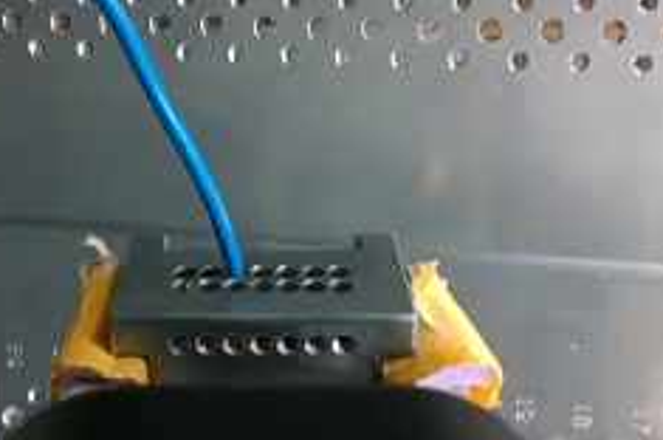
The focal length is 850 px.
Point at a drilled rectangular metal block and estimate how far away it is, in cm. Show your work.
Position in the image: (303, 322)
Opposite edges: (113, 311), (409, 307)
Size in the image = sqrt((409 - 113)**2 + (311 - 307)**2) = 296 px
True size ~ 4.0 cm
Distance from the camera = focal length * true size / size in the image = 850 * 4.0 / 296 = 11.5 cm
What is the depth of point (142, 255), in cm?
12.6
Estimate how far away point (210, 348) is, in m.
0.114
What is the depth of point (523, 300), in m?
0.305
